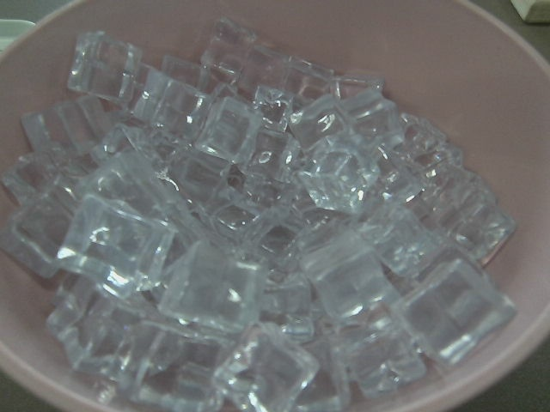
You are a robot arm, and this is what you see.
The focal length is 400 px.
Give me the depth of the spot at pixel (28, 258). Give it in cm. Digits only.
12.7
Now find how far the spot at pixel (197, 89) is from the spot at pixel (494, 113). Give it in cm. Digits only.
12.8
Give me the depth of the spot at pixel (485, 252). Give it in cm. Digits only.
14.3
